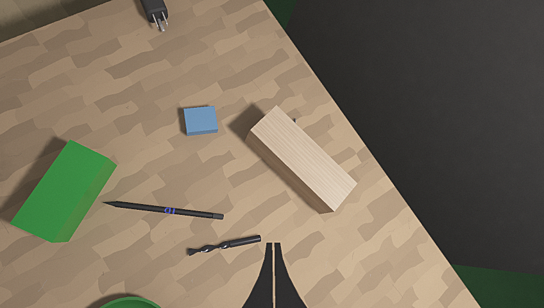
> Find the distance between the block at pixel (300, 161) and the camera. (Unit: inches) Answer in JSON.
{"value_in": 15.1}
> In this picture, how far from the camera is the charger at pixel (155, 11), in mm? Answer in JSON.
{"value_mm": 420}
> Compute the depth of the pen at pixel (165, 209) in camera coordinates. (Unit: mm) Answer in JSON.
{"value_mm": 380}
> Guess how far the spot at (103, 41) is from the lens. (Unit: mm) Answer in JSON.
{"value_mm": 420}
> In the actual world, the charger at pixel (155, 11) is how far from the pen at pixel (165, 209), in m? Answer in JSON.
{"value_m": 0.259}
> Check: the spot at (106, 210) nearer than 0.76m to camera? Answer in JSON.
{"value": true}
